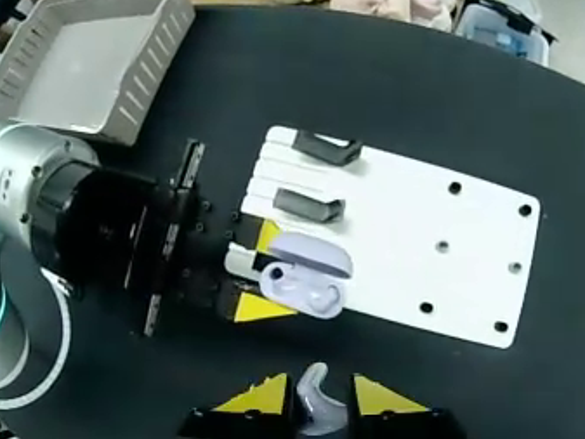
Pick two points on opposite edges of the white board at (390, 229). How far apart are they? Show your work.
Actual size ≈ 15.6 cm
Endpoints: (367, 312), (410, 160)
Size in the image = √((410 − 367)² + (312 − 160)²) = 158 px
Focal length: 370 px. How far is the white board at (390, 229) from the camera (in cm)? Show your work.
Distance = focal length × actual size / size in the image = 370 × 15.6 / 158 = 36.5 cm
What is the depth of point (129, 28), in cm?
43.8
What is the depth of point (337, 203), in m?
0.32
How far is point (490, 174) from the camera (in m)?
0.36
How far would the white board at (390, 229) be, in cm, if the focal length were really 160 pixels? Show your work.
Distance = focal length × actual size / size in the image = 160 × 15.6 / 158 = 15.8 cm
